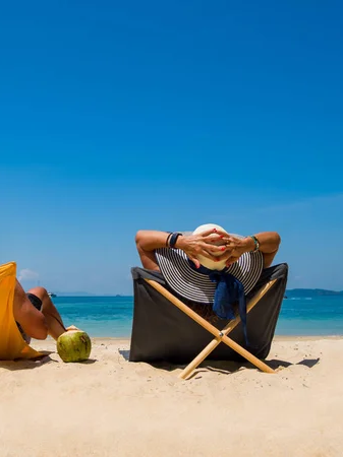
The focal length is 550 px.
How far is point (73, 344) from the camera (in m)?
4.395
